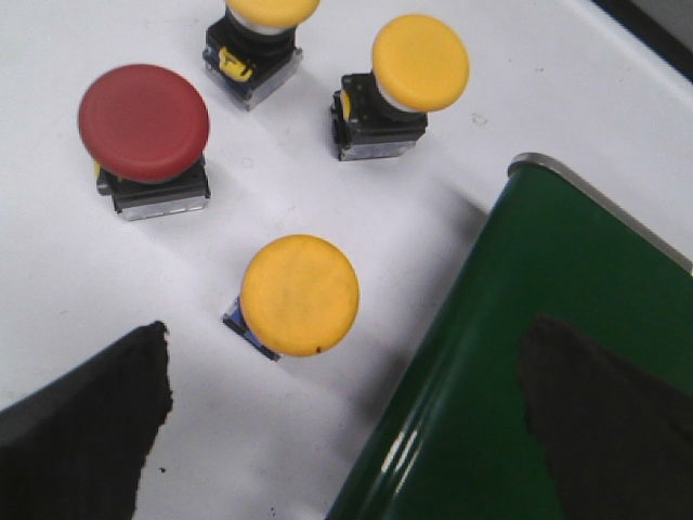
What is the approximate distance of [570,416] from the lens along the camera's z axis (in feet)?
0.302

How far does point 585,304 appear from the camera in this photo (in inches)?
7.84

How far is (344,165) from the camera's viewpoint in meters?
0.260

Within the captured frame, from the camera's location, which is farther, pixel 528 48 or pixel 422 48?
pixel 528 48

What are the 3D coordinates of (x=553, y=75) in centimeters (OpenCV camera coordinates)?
(11.8, -9.2, 30.5)

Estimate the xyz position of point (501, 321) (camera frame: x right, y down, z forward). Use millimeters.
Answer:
(55, 30, 189)

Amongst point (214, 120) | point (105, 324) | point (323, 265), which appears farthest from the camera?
point (214, 120)

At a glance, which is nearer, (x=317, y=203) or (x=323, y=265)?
(x=323, y=265)

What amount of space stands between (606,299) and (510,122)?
123mm

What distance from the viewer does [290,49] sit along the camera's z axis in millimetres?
226

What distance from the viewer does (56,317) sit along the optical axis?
21.4 cm

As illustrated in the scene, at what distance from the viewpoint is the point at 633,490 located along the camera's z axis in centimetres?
7.5

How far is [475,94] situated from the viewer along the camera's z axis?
0.288 meters

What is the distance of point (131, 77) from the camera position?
0.167m

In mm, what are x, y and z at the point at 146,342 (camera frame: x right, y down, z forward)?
(-37, 20, 98)

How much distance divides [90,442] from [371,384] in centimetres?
17.6

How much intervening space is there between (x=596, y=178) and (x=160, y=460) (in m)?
0.260

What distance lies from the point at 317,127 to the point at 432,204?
69mm

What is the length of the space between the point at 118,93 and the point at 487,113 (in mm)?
193

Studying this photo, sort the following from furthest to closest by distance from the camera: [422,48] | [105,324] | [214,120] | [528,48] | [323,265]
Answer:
[528,48] > [214,120] > [105,324] > [422,48] > [323,265]

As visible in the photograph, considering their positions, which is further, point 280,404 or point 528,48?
point 528,48

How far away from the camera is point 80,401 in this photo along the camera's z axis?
7.6 cm

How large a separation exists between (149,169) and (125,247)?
0.250ft
